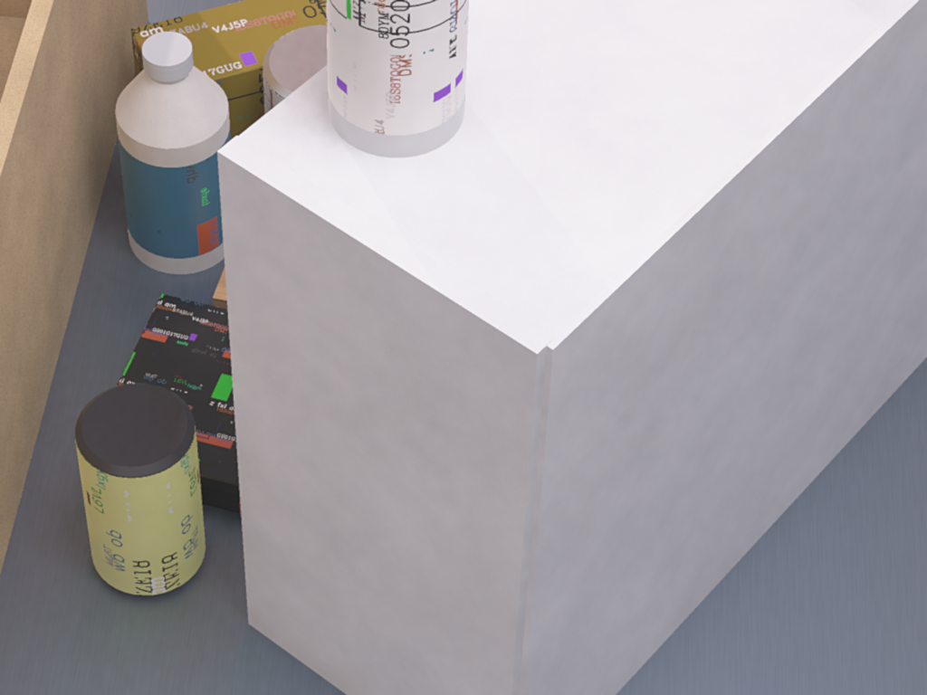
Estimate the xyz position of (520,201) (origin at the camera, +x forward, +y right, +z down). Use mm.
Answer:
(1189, 26, -67)

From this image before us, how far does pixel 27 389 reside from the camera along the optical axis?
154.5 cm

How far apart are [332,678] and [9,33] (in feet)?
1.888

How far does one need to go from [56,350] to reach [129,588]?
188 mm

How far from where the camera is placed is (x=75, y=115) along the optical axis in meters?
1.605

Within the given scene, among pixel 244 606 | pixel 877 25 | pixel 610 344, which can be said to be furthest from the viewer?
pixel 244 606

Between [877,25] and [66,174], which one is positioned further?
[66,174]

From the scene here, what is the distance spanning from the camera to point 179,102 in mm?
1576

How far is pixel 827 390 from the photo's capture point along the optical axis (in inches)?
59.24

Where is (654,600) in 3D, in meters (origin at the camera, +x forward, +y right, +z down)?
(1.443, 0.105, 0.140)

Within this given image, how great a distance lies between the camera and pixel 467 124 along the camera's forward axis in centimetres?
121.9

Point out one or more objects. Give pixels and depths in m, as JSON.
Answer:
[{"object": "can", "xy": [141, 488], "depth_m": 1.428}]

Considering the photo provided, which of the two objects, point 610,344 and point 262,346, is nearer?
point 610,344

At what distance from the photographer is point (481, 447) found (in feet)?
3.969

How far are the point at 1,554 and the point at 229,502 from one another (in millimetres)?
136

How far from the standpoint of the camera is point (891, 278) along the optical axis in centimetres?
149.1

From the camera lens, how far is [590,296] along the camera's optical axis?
1.153 m

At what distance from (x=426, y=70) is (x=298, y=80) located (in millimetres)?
476
